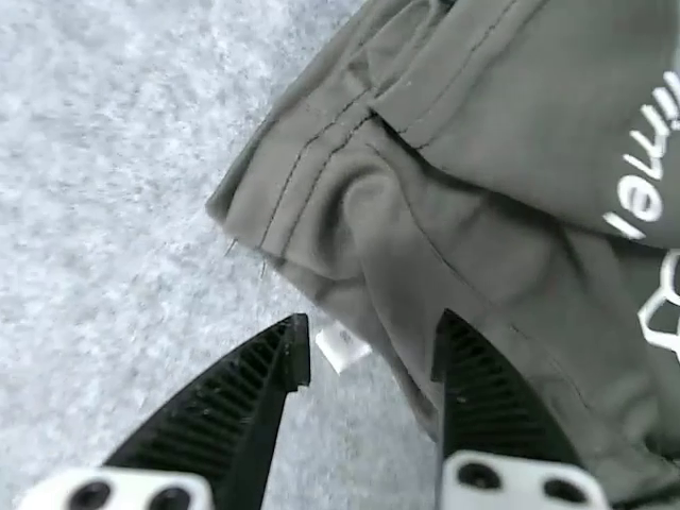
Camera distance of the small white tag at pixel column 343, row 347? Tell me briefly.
6.9 inches from the camera.
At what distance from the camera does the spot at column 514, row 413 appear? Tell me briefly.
Close to 3.5 inches.
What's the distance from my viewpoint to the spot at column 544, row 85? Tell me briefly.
I'd say 4.8 inches.
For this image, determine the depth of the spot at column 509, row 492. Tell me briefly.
About 2.7 inches from the camera.
